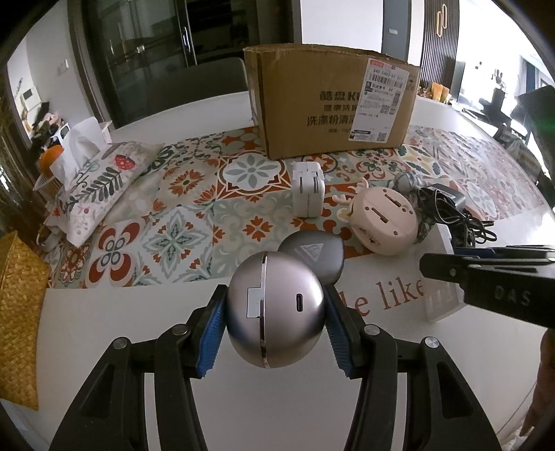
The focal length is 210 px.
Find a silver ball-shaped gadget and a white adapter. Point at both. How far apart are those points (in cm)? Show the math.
Silver ball-shaped gadget: at (274, 306), depth ≈ 9.5 cm
White adapter: at (307, 180), depth ≈ 18.7 cm
Difference across the image ≈ 8.7 cm
Depth difference = 18.7 − 9.5 = 9.2 cm
Straight-line distance = √(difference across the image² + depth difference²) = √(8.7² + 9.2²) = 12.7 cm
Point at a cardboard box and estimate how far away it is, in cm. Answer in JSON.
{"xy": [305, 93], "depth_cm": 20.8}
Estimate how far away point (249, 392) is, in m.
0.127
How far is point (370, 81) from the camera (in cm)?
20.0
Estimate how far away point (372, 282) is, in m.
0.172
